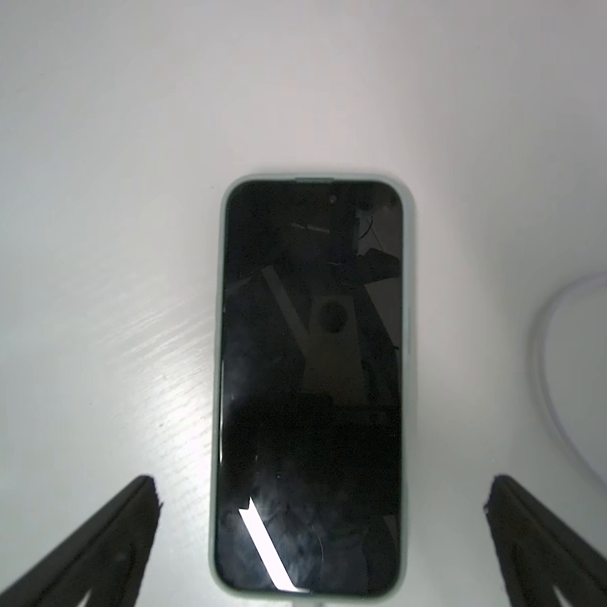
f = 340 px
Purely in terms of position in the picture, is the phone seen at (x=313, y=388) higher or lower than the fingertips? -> Higher
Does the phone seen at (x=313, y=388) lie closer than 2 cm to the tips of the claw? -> No
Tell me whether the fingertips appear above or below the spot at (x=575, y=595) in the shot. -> Above
